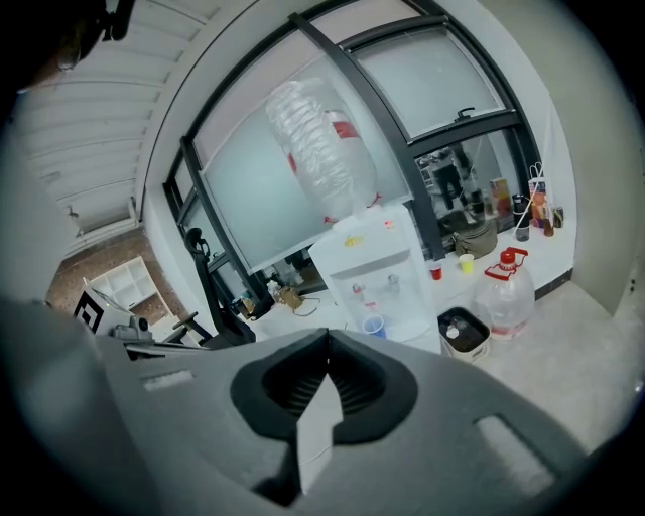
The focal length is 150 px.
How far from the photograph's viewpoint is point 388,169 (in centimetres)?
81.6

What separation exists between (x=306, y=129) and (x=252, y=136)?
3.439ft

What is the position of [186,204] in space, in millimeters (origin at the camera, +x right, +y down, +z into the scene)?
(-1703, -625, 1440)

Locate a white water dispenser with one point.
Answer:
[375, 257]

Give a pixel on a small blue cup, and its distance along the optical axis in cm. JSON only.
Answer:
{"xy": [375, 327], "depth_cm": 47.3}

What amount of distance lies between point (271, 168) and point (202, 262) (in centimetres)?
83.8

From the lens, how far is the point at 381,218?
1.170ft

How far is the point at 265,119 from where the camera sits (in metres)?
0.91

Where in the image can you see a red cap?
(507, 257)

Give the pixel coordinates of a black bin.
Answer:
[464,331]

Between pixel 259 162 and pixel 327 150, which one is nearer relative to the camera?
pixel 327 150

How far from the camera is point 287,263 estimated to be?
61.34 inches

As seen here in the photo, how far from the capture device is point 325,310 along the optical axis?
987mm

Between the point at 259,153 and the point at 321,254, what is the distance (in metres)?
1.13

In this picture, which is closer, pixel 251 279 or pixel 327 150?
pixel 327 150

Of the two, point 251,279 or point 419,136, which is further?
point 251,279

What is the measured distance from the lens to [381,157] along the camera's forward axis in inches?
31.46

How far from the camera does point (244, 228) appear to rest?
1376 mm

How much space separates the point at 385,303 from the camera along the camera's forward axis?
473 mm

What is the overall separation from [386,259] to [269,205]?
3.590 feet

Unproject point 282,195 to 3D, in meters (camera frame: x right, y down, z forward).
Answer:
(-0.331, -0.466, 1.116)
